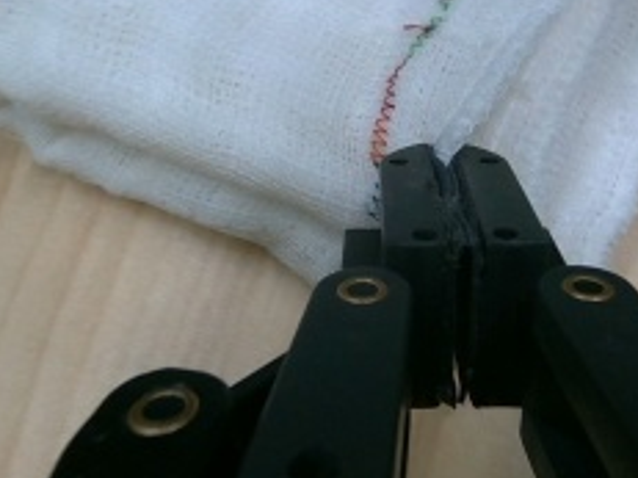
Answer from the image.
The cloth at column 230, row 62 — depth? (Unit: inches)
Around 4.7 in.
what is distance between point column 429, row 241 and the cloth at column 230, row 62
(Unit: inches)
Around 2.4 in.
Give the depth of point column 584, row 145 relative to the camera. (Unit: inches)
Around 4.5 in.
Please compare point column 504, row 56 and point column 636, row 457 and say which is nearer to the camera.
Point column 636, row 457.
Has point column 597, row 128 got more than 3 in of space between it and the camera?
Yes.
